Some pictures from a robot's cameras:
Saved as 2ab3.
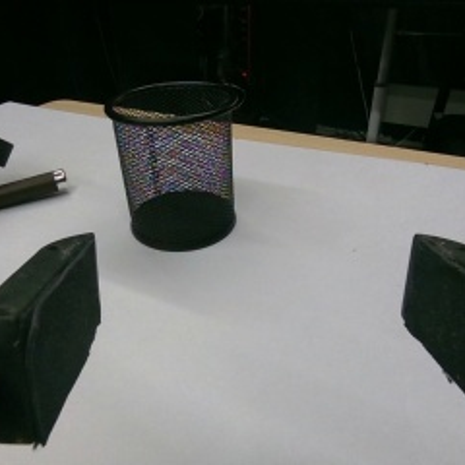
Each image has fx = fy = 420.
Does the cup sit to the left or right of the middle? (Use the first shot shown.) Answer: Left.
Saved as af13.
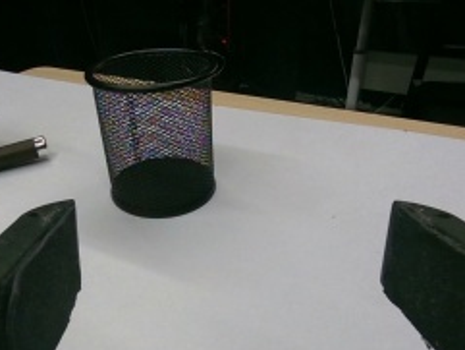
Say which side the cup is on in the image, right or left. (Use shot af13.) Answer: Left.
